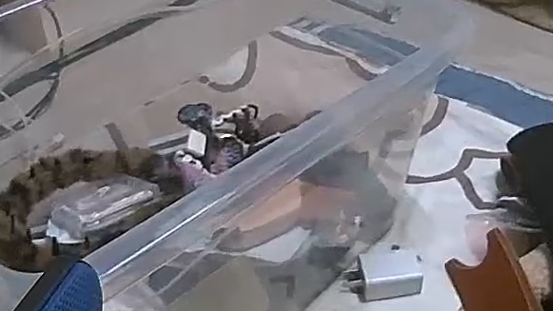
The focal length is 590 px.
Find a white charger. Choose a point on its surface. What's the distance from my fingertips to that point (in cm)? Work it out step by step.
Where the fingertips would meet: at (355, 254), depth ≈ 12.9 cm
White charger: at (390, 275), depth ≈ 43.8 cm
Ahead = object depth - fingertip depth = 43.8 - 12.9 = 30.9 cm
Right of the fingertips ≈ 2.9 cm
Down from the fingertips ≈ 10.4 cm
Distance = sqrt(ahead^2 + right^2 + down^2) = sqrt(30.9^2 + 2.9^2 + 10.4^2) = 32.7 cm
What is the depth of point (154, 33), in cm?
57.1
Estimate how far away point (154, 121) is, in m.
0.595
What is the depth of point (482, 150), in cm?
58.6
